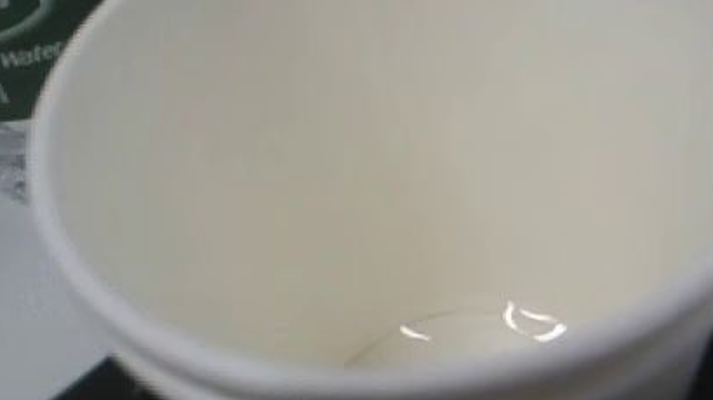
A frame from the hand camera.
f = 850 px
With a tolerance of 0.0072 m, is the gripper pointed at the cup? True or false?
False.

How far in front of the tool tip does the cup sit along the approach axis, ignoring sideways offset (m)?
0.016

